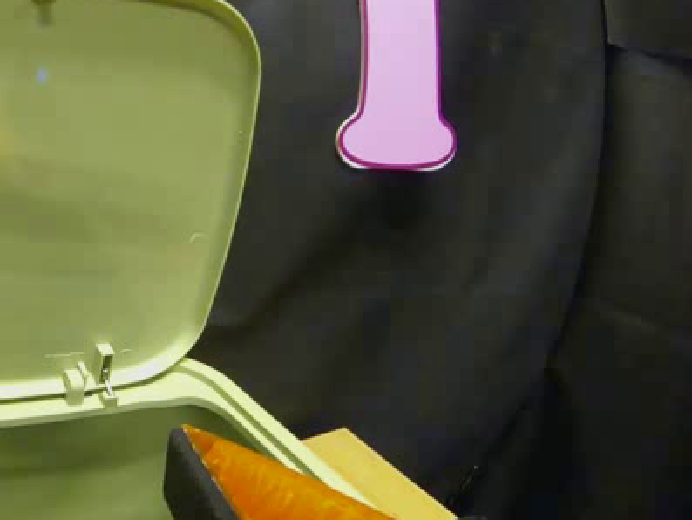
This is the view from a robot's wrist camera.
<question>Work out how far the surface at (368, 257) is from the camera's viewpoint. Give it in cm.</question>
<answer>Approximately 59 cm.</answer>
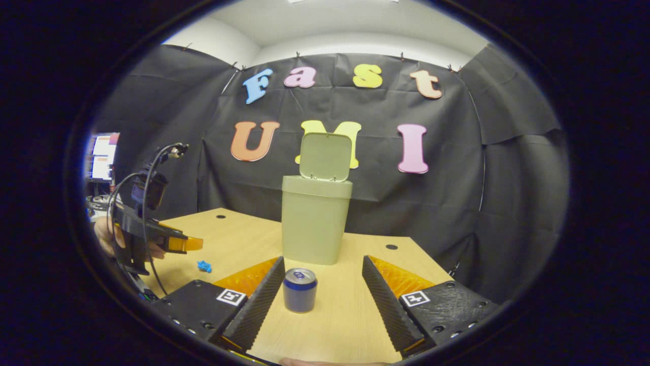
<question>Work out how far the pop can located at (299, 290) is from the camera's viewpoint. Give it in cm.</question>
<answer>Approximately 22 cm.</answer>
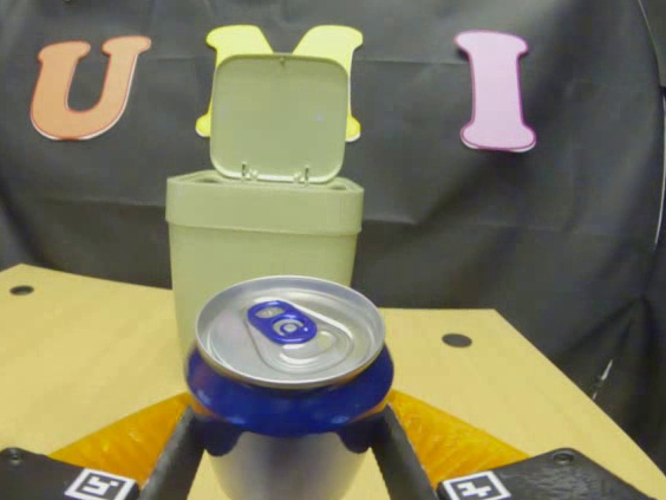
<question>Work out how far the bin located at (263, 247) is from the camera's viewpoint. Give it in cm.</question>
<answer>Approximately 35 cm.</answer>
